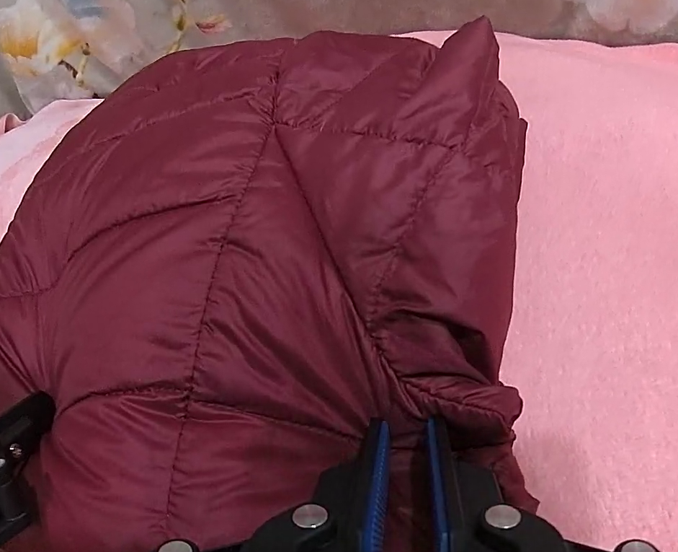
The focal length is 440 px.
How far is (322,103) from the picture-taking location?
14.7 cm

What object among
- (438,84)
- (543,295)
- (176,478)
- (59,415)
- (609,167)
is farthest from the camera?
(609,167)

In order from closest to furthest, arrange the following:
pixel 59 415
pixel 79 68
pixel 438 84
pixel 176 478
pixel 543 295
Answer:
pixel 176 478
pixel 59 415
pixel 438 84
pixel 543 295
pixel 79 68

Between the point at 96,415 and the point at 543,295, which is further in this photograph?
the point at 543,295

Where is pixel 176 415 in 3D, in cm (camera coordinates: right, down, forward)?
(-4.1, 3.3, 10.2)

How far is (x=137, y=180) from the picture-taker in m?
0.142

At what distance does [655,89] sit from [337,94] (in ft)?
0.849

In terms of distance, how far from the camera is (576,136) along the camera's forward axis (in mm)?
220

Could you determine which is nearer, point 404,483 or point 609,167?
point 404,483

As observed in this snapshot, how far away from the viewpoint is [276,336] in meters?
0.108

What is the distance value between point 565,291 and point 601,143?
0.113 meters

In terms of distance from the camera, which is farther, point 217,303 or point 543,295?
point 543,295

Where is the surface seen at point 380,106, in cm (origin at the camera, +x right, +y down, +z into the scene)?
(1.2, -5.6, 13.8)

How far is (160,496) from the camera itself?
0.092 meters

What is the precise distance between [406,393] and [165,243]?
0.080 meters

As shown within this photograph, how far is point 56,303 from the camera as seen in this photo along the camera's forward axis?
0.134 m

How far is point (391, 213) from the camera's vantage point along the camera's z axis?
0.390 feet

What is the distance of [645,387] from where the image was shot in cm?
11.4

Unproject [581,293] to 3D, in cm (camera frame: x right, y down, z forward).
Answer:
(9.4, 0.5, 15.4)

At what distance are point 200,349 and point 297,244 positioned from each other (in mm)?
38

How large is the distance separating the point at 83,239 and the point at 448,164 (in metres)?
0.125

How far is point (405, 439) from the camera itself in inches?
4.14

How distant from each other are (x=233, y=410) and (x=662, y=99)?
31.9 centimetres
